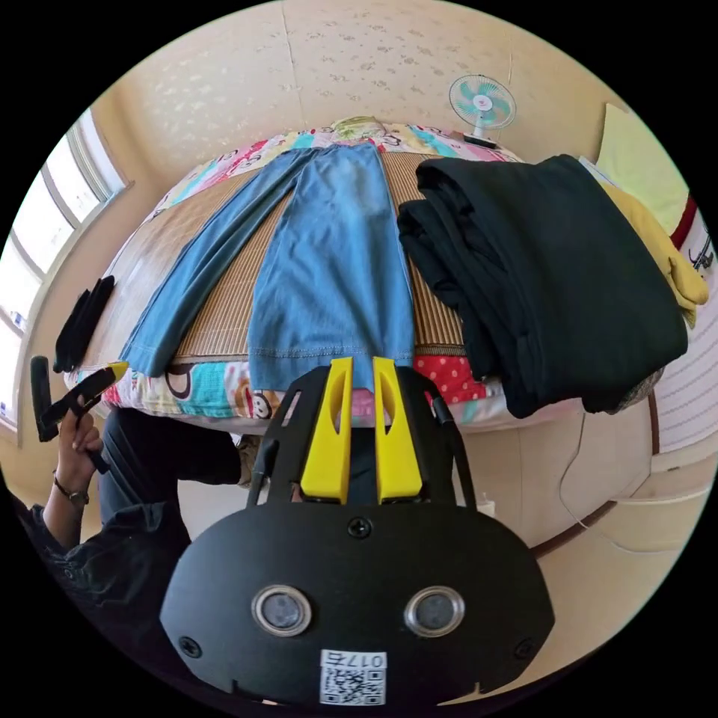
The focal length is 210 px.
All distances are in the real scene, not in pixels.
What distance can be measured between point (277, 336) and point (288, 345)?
0.060 feet

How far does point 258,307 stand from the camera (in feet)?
0.801

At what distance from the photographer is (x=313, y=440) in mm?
74

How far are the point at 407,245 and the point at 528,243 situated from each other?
0.187 m

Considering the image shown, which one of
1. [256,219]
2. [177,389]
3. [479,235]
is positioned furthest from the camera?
[256,219]

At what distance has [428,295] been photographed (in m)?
0.259

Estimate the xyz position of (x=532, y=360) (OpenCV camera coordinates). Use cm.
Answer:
(14.8, -0.5, 13.9)

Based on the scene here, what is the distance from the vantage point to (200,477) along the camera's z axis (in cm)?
47.9

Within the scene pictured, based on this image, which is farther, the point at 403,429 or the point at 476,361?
the point at 476,361

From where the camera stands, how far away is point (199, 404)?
243mm

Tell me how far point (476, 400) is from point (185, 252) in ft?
2.072

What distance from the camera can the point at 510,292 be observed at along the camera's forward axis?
6.06 inches

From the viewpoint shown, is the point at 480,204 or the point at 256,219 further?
the point at 256,219

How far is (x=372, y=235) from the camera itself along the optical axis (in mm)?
298

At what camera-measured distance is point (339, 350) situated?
0.221m

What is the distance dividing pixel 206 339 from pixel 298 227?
25.6cm

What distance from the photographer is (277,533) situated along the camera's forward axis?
4.2cm

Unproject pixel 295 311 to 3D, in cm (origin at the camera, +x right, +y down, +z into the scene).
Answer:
(-7.3, -6.7, 24.5)

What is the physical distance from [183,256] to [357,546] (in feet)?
1.906

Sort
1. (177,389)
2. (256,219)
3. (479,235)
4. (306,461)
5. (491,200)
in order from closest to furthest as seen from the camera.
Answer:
(306,461) → (491,200) → (479,235) → (177,389) → (256,219)

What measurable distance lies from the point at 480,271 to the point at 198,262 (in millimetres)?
486

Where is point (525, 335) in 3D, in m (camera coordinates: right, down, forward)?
(0.148, -0.027, 0.147)

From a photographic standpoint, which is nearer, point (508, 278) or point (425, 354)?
point (508, 278)
